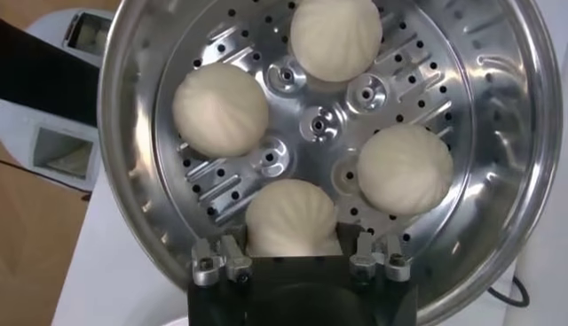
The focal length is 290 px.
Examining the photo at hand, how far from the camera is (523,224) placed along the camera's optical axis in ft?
0.615

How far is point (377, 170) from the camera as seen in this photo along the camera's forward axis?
0.227 m

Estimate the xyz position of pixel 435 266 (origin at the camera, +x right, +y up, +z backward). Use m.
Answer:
(0.114, -0.075, -0.222)

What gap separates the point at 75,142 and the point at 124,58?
0.988 meters

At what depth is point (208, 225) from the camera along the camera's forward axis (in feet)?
0.809

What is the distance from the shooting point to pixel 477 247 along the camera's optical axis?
0.665ft

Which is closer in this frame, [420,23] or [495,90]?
[495,90]

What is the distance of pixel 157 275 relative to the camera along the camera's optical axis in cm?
38.9

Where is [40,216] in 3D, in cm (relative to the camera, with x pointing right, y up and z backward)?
(-93.5, -18.5, -110.2)

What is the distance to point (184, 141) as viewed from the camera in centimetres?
25.0

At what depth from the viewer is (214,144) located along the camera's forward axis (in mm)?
222

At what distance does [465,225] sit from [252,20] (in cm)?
24.6

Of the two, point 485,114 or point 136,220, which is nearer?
point 136,220

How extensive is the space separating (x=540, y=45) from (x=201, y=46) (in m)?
0.252

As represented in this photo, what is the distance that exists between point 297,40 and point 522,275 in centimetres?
44.3

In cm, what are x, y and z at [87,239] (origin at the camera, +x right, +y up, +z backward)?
(-26.5, -9.5, -38.6)

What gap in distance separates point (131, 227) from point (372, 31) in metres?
0.215

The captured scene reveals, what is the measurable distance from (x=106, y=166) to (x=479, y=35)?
28.6 centimetres

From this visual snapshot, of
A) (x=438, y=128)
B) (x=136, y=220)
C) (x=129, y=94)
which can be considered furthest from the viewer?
(x=438, y=128)

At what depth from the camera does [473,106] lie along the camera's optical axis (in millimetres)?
248

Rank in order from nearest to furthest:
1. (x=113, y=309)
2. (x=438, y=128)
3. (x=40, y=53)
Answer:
(x=438, y=128) < (x=113, y=309) < (x=40, y=53)

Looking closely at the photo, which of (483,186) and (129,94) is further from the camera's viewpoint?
(483,186)

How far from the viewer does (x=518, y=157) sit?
205 mm
